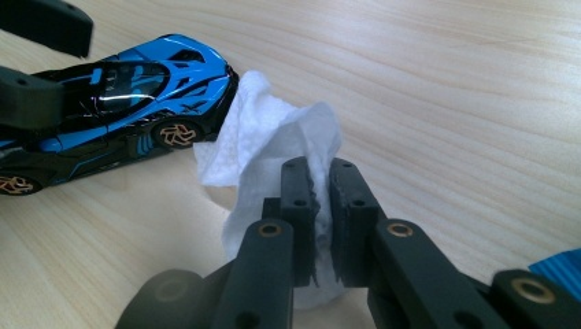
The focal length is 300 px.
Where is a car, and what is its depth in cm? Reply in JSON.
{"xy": [150, 96], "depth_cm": 14.7}
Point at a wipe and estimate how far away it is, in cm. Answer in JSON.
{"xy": [248, 151], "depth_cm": 10.3}
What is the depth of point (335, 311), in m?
0.104
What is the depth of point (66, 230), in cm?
14.3
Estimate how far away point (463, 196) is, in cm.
11.8
